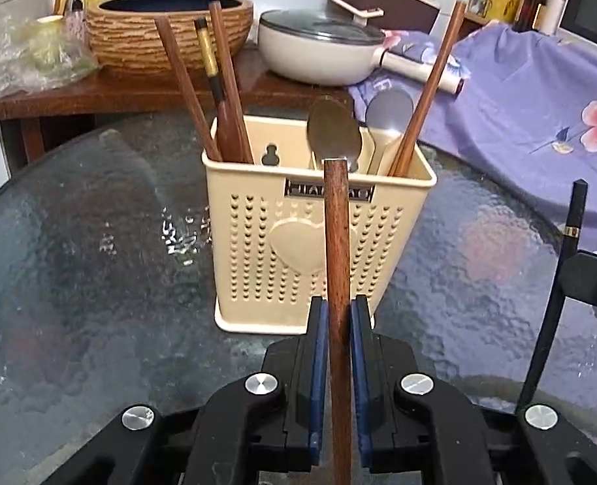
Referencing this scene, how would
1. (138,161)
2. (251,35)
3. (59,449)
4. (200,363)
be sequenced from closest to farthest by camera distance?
1. (59,449)
2. (200,363)
3. (138,161)
4. (251,35)

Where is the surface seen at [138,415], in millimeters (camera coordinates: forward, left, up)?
(72, 33, -36)

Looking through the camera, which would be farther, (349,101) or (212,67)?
(349,101)

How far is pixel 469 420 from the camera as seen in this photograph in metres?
0.07

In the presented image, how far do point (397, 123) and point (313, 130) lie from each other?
0.197ft

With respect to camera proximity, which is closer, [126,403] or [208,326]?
[126,403]

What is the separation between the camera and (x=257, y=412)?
7.7 centimetres

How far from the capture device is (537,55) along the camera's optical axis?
2.659 feet

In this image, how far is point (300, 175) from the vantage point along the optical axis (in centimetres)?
22.6

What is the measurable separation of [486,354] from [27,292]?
0.43m

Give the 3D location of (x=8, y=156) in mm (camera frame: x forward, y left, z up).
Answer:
(739, 683, 176)

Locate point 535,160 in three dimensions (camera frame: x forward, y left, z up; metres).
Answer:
(0.696, -0.477, 0.160)

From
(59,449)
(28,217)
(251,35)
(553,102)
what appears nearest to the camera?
(59,449)

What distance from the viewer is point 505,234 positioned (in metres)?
0.47

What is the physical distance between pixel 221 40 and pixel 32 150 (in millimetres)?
697

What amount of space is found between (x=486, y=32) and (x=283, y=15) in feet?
2.00

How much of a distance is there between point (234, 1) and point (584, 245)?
0.95 metres

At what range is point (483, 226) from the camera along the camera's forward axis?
1.591 ft

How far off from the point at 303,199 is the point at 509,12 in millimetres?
1163

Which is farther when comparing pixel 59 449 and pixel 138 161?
pixel 138 161

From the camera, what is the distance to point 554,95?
76.2 centimetres

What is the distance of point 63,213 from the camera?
15.79 inches

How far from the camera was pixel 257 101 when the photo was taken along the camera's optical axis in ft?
2.40
